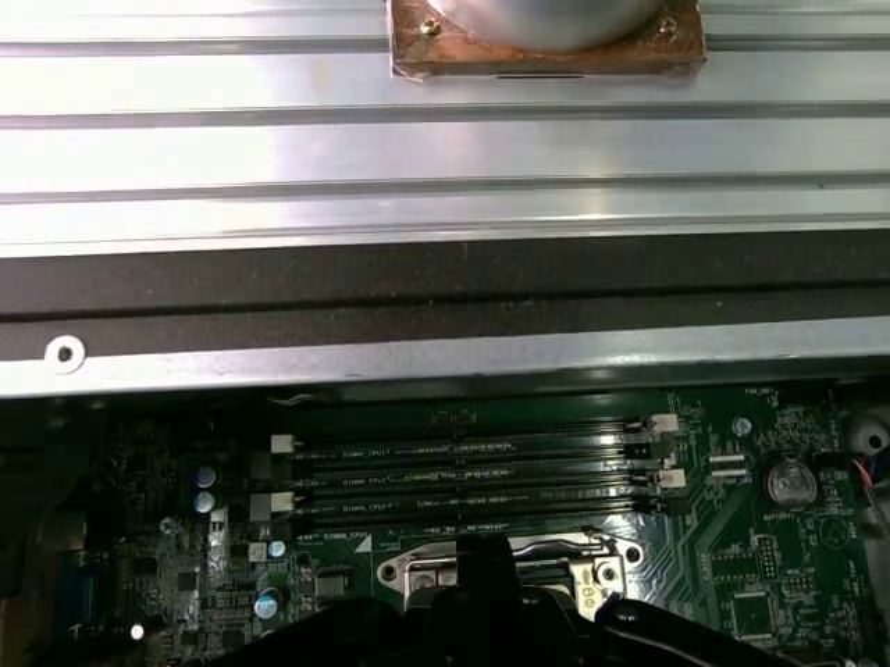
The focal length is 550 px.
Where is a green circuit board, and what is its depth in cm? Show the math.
Pixel: (758, 569)
Edges: (127, 525), (857, 525)
Size in pixels = 857 - 127 = 730 px
Physical size ≈ 28.8 cm
Distance = focal length · physical size / size in pixels = 550 · 28.8 / 730 = 21.7 cm
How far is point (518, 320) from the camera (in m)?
0.075
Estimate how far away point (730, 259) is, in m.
0.076
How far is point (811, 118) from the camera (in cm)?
27.8
